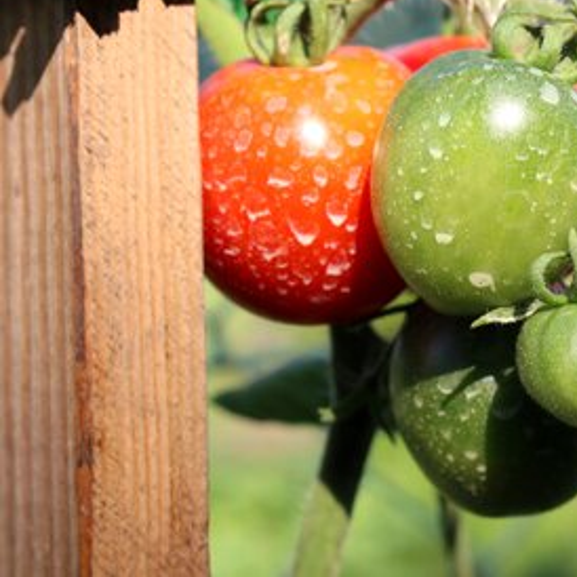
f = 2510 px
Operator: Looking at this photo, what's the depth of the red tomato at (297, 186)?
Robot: About 23.6 in.
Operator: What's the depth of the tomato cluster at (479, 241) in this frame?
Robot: About 22.0 in.
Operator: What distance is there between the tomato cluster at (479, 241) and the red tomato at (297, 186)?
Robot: About 2.4 in.
